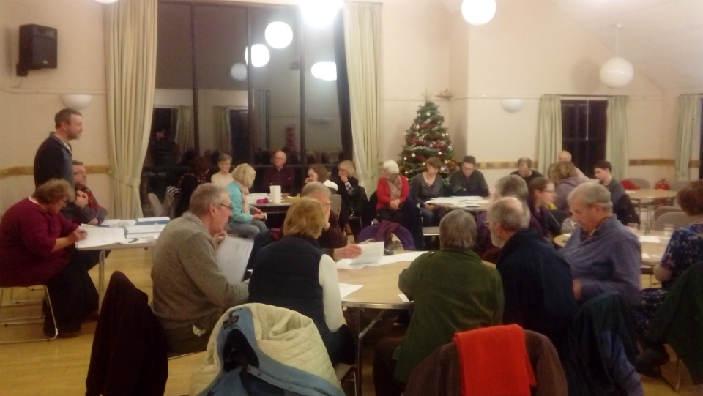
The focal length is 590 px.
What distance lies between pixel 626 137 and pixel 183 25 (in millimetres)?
7236

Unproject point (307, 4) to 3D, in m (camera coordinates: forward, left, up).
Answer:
(7.59, 0.56, 2.50)

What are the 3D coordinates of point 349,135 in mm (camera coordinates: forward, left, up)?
(9477, 29, 1013)

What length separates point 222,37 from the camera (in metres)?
8.95

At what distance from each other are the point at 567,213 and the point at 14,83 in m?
6.93

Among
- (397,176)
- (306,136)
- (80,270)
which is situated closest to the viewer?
(80,270)

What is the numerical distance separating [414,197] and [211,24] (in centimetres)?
420

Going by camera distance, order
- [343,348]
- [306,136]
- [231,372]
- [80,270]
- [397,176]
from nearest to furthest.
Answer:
[231,372], [343,348], [80,270], [397,176], [306,136]

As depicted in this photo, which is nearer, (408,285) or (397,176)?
(408,285)

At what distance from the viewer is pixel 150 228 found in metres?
5.14

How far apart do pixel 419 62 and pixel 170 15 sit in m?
3.87

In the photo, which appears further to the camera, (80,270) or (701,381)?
(80,270)

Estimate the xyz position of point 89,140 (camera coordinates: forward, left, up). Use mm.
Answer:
(8133, 3613, 788)

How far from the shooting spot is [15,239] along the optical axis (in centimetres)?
438

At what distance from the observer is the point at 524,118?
9398mm

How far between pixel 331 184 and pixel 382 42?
3107mm

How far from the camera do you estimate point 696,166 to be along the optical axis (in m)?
9.52

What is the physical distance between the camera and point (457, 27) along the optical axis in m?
9.26

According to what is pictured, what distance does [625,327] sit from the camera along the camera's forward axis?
2.68 metres

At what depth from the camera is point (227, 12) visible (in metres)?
8.87

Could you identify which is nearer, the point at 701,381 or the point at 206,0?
the point at 701,381

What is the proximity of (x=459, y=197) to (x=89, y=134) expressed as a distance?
5.12 metres

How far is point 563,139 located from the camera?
31.9 feet
